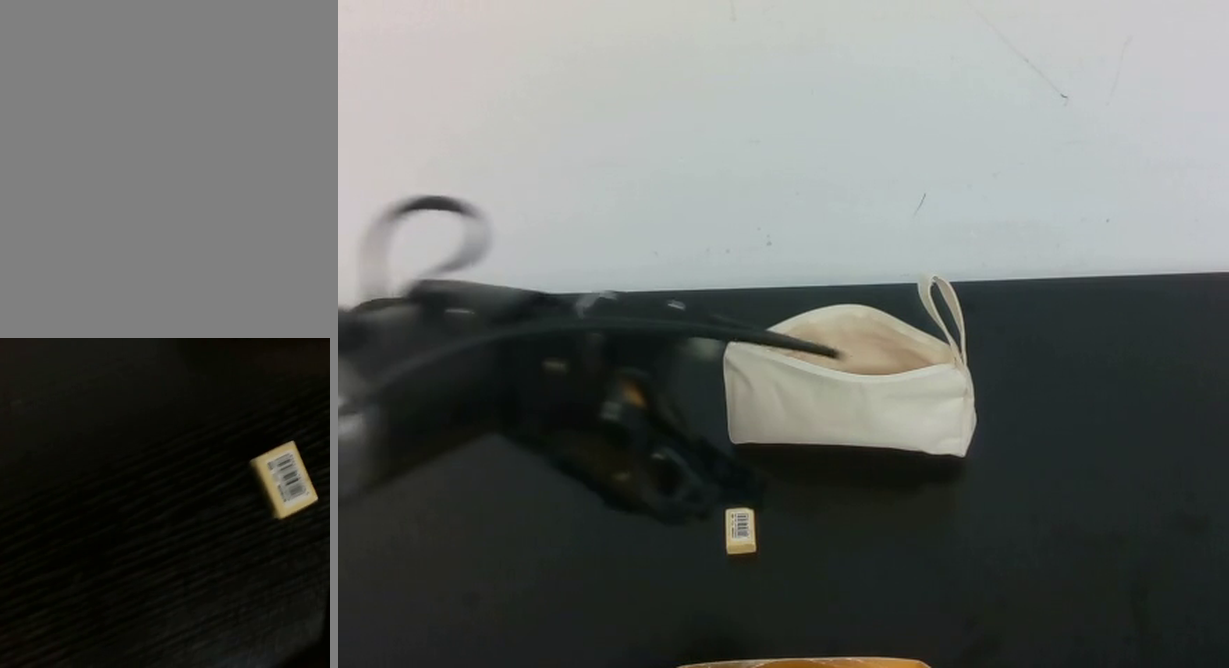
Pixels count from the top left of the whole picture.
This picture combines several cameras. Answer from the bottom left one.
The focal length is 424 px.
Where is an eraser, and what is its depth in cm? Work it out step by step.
Location: (284, 479)
Edges: (271, 450), (297, 511)
Span in the image = sqrt((297 - 271)^2 + (511 - 450)^2) = 66 px
Real span ≈ 3.2 cm
Distance = focal length * real span / span in the image = 424 * 3.2 / 66 = 20.6 cm
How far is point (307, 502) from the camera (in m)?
0.21
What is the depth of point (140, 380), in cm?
19.9
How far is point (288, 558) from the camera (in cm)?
20.9
